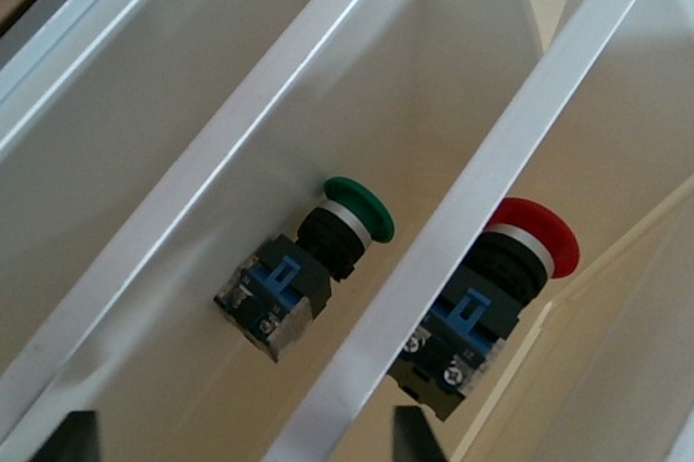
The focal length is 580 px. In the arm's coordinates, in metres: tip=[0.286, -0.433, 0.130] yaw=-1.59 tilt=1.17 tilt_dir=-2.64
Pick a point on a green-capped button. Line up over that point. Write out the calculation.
Green-capped button: pixel (314, 250)
Spot straight below the gripper: (126, 321)
Error right in the picture ≈ 0.082 m
Error up in the picture ≈ -0.056 m (measured parallel to the ground, though from here the point appears above the landing spot)
Picture right, in the arm's axes = (cos(yaw), sin(yaw)) = (cos(-1.59), sin(-1.59)) = (-0.019, -1.000)
Picture up, in the arm's axes = (-sin(yaw), cos(yaw)) = (1.000, -0.019)
Move = error right · picture right + error up · picture up = 0.082 · (-0.019, -1.000) + (-0.056) · (1.000, -0.019) = (-0.058, -0.081) m
Goal = tip + move = (0.286, -0.433) + (-0.058, -0.081) = (0.228, -0.514) m
Distance to move = √((-0.058)² + (-0.081)²) = 0.100 m
Lined up already (within 0.02 m)? 0.100 ≥ 0.02, so no
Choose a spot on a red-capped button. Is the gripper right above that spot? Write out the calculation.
Red-capped button: pixel (501, 284)
Spot straight below the gripper: (126, 321)
Error right in the picture ≈ 0.102 m
Error up in the picture ≈ -0.026 m (measured parallel to the ground, though from here the point appears above the landing spot)
Picture right, in the arm's axes = (cos(yaw), sin(yaw)) = (cos(-1.59), sin(-1.59)) = (-0.019, -1.000)
Picture up, in the arm's axes = (-sin(yaw), cos(yaw)) = (1.000, -0.019)
Move = error right · picture right + error up · picture up = 0.102 · (-0.019, -1.000) + (-0.026) · (1.000, -0.019) = (-0.028, -0.102) m
Goal = tip + move = (0.286, -0.433) + (-0.028, -0.102) = (0.258, -0.535) m
Distance to move = √((-0.028)² + (-0.102)²) = 0.106 m
Lined up (within 0.02 m)? 0.106 ≥ 0.02, so no
